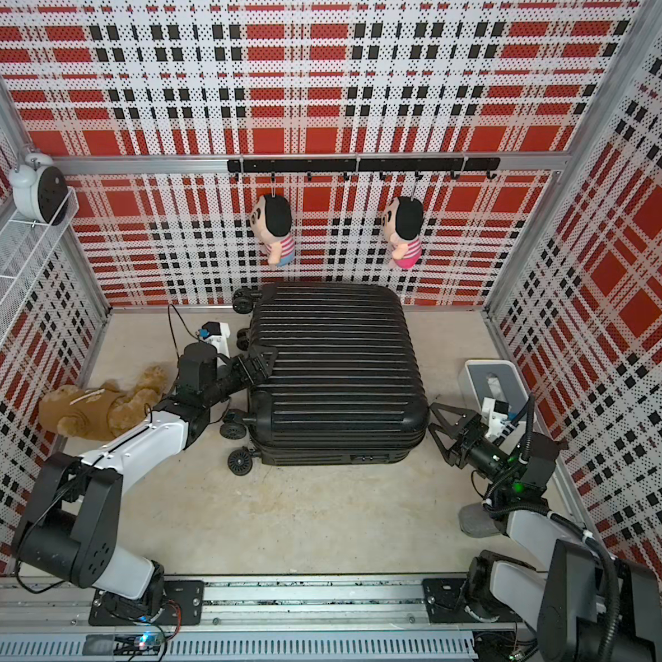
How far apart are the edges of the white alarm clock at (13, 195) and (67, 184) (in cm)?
11.9
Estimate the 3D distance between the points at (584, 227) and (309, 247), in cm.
63.5
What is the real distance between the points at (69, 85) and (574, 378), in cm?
124.3
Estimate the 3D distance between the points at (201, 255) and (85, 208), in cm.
30.8
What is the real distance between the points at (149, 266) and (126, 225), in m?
0.147
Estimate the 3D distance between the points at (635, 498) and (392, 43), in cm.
97.2
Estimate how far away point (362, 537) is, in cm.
83.3
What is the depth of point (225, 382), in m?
0.760
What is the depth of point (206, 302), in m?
1.287
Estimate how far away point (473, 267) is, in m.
1.183
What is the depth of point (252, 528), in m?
0.844
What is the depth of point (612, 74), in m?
0.786
